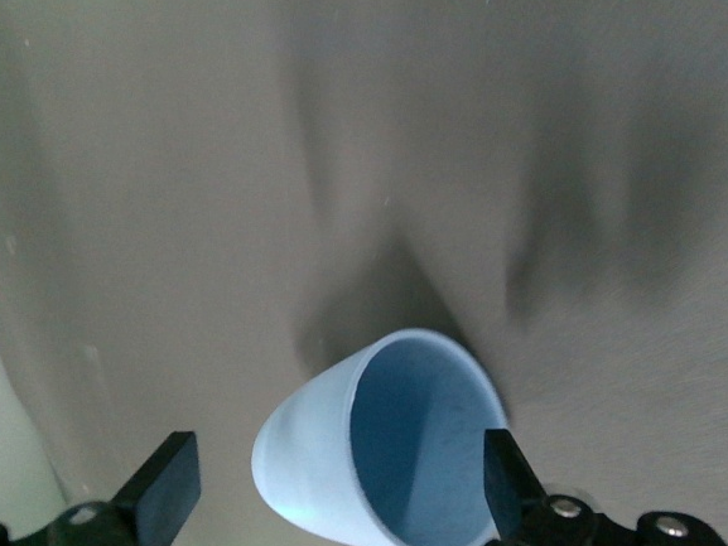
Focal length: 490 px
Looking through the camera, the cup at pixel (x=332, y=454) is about 150 mm away.
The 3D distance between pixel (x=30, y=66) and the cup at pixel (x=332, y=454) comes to 364 mm.
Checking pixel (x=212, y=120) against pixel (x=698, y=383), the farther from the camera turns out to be pixel (x=212, y=120).
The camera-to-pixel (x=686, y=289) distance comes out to 142 mm.
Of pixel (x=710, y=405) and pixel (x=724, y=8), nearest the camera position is pixel (x=724, y=8).
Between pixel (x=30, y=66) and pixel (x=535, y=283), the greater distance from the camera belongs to pixel (x=30, y=66).
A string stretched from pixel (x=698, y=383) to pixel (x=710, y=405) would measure 8 mm.
